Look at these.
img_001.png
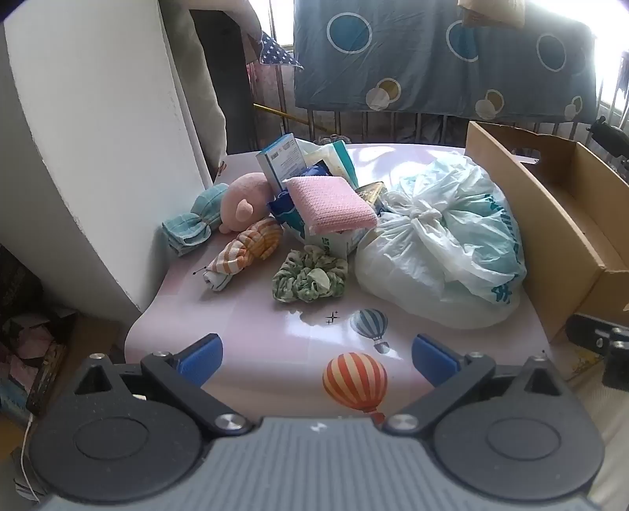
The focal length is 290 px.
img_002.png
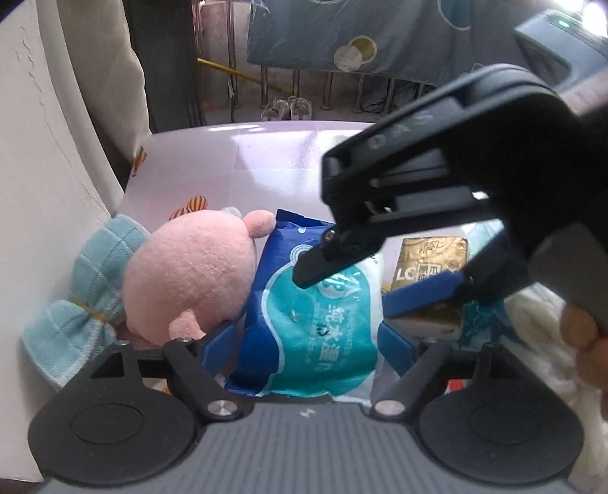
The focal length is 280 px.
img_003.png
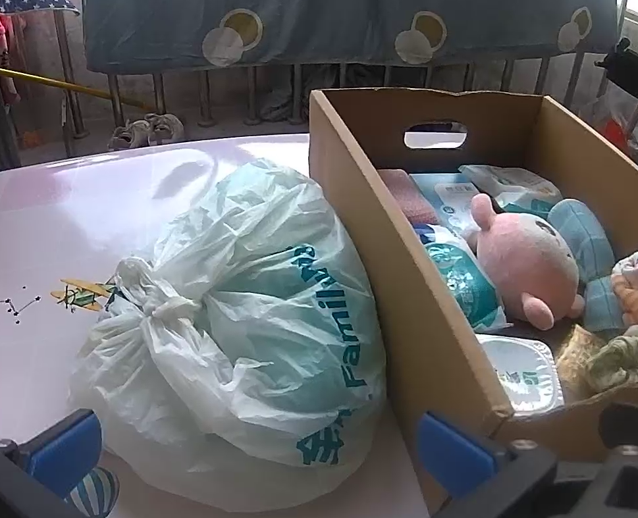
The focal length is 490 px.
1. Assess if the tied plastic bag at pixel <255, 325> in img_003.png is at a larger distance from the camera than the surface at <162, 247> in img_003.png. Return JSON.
{"result": false}
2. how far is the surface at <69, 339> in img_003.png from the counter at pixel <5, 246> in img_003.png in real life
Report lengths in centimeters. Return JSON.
{"result_cm": 16.8}
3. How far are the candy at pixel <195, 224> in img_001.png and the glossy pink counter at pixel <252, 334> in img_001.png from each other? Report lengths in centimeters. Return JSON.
{"result_cm": 21.2}
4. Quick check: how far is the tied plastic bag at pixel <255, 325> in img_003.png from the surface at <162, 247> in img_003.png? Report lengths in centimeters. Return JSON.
{"result_cm": 10.3}
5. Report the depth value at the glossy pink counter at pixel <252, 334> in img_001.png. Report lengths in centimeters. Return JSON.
{"result_cm": 29.4}
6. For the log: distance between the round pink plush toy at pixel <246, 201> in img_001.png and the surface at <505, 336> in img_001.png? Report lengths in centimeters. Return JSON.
{"result_cm": 35.2}
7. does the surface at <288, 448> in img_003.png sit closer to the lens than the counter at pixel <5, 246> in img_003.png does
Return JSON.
{"result": true}
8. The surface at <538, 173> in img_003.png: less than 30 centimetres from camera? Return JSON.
{"result": false}
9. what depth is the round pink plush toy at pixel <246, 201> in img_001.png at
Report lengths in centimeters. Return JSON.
{"result_cm": 38.3}
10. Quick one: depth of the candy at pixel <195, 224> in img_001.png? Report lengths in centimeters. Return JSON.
{"result_cm": 41.2}
